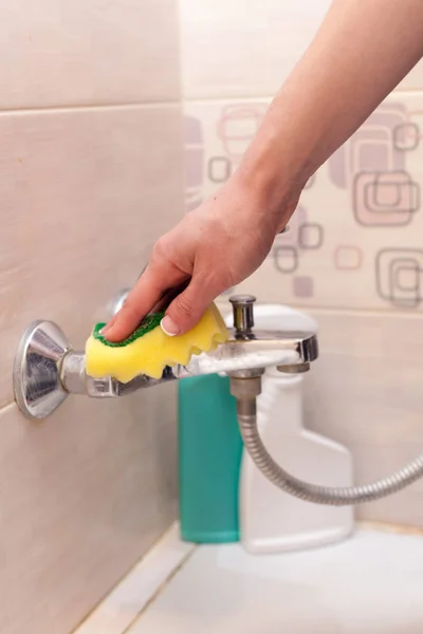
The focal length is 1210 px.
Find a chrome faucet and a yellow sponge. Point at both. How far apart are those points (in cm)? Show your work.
Chrome faucet: at (71, 377), depth ≈ 88.2 cm
Yellow sponge: at (151, 348), depth ≈ 83.4 cm
Offset in the image plane ≈ 6.5 cm
Depth offset = 88.2 - 83.4 = 4.8 cm
Total distance = sqrt(offset in the image plane^2 + depth offset^2) = sqrt(6.5^2 + 4.8^2) = 8.1 cm
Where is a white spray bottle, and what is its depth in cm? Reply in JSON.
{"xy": [295, 457], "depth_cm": 105.3}
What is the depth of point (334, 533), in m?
1.073
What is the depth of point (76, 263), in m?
0.914
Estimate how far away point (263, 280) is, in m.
1.083
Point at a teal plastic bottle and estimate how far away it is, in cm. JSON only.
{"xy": [208, 461], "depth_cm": 105.6}
